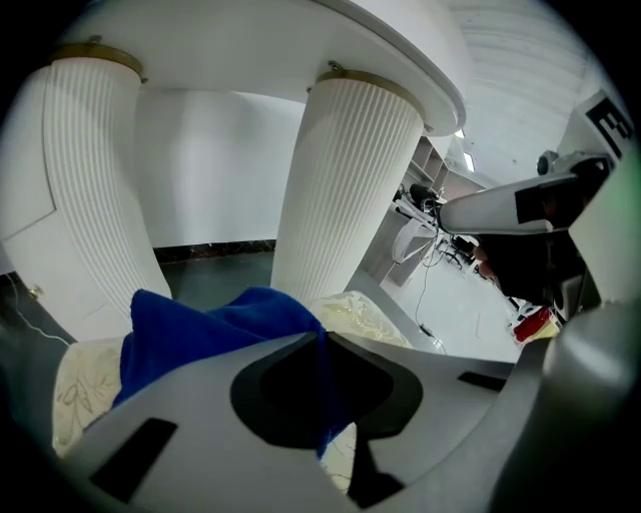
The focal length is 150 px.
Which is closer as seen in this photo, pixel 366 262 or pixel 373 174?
pixel 373 174

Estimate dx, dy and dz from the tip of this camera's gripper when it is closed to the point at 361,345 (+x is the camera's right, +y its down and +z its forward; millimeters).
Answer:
(18, 0, -25)

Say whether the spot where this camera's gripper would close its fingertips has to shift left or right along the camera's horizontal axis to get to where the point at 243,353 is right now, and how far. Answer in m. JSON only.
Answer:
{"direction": "left", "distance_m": 0.051}

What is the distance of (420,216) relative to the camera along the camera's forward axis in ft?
2.315

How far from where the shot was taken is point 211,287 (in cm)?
56.9

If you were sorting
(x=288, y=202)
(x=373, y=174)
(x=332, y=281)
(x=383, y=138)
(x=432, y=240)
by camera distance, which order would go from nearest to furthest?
(x=383, y=138)
(x=373, y=174)
(x=288, y=202)
(x=332, y=281)
(x=432, y=240)

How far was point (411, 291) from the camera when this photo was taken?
4.951 ft

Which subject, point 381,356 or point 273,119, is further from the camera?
point 273,119

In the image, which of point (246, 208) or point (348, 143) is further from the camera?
point (246, 208)

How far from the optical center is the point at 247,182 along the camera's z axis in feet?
1.888

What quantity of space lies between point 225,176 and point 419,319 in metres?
1.726

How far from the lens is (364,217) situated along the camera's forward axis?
32.8 centimetres

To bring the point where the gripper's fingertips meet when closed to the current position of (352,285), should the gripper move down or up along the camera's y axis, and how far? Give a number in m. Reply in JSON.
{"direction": "down", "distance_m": 0.098}

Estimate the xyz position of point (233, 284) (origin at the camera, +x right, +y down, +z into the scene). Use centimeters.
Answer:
(-37.9, 11.4, 61.9)

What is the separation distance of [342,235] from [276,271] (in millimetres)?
242

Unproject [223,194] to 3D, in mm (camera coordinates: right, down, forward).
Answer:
(-402, -269, 551)

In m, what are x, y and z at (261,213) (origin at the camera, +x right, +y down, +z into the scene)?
(-0.280, -0.219, 0.700)

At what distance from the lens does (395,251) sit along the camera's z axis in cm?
83.8

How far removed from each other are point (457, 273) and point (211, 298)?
3.678 meters

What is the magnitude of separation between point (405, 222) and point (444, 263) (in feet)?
8.958

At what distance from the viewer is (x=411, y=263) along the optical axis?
1.297 m

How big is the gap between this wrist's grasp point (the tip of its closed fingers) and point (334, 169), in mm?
267

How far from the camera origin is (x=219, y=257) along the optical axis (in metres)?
0.705

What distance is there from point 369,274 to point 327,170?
0.917 m

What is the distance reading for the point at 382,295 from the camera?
0.843 metres

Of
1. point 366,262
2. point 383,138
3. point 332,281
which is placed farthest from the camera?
point 366,262

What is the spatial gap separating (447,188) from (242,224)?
20.415 feet
